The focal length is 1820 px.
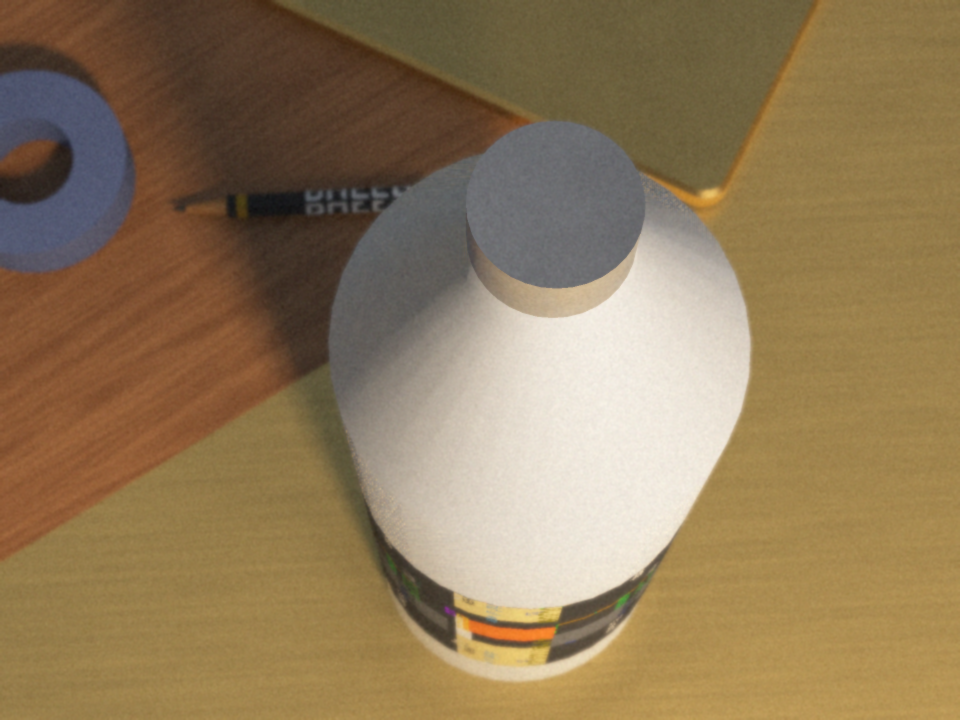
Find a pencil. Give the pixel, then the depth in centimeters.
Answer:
[297,202], 62.7 centimeters

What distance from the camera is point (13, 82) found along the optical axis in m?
0.627

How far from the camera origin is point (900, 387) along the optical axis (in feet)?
2.026

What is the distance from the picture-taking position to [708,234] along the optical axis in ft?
1.253

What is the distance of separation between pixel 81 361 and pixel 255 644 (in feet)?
0.376

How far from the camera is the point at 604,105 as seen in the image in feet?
2.079

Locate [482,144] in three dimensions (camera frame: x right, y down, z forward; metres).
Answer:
(0.001, -0.076, 0.642)

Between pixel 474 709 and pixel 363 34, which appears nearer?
pixel 474 709

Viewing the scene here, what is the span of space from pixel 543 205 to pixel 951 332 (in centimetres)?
35.4

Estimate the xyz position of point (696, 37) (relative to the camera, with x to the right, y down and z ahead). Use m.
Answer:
(0.076, -0.114, 0.641)

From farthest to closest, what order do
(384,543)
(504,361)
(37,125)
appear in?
(37,125), (384,543), (504,361)

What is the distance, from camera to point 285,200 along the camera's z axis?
24.68 inches

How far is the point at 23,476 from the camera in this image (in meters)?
0.607

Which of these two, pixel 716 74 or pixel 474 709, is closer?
pixel 474 709

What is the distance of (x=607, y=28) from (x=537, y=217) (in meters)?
0.354

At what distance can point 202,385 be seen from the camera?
24.27 inches

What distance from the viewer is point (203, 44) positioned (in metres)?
0.653

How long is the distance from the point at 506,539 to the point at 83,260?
309 millimetres
